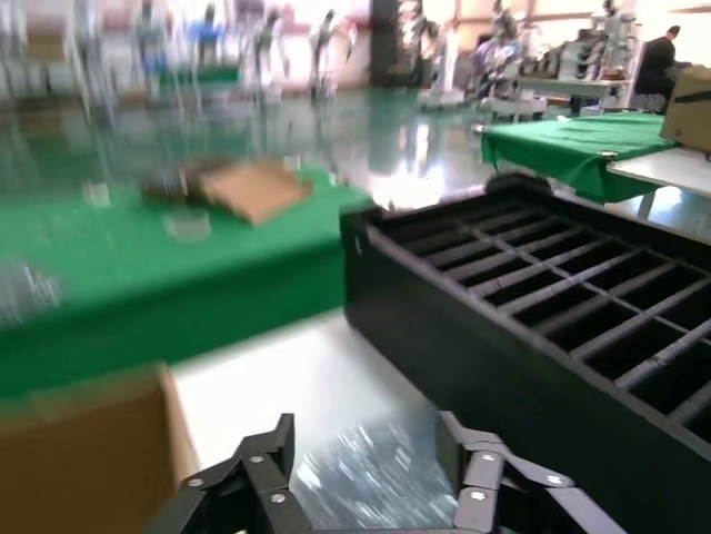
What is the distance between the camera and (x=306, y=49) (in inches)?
268.80

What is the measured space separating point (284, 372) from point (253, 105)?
671.8 centimetres

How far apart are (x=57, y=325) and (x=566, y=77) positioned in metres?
4.484

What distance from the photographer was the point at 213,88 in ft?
19.704

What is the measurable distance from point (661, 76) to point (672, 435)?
211.54 inches

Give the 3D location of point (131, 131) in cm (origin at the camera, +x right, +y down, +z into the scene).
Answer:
(-270.9, -163.0, 530.7)

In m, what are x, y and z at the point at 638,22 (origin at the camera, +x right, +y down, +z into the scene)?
(2.776, -2.350, 4.191)

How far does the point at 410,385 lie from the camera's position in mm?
505

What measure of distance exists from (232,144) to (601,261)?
183.91 inches

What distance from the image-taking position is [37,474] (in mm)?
274

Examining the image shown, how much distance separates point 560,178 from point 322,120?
466.8 cm

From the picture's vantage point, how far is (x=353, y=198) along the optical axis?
44.24 inches

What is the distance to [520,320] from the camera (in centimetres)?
42.5

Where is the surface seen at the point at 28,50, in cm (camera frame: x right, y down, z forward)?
(-369.1, -243.6, 491.2)

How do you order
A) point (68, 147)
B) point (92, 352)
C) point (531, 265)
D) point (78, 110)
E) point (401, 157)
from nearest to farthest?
point (531, 265) < point (92, 352) < point (401, 157) < point (68, 147) < point (78, 110)

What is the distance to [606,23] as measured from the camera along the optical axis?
13.312 feet

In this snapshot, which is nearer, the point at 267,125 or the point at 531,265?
the point at 531,265

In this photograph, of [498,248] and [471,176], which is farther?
[471,176]

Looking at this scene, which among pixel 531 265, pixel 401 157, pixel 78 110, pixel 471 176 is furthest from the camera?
pixel 78 110

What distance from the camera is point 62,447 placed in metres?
0.275

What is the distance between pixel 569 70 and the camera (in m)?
3.953

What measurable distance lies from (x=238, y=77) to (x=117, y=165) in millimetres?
2821

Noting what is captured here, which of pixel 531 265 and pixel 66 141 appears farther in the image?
pixel 66 141
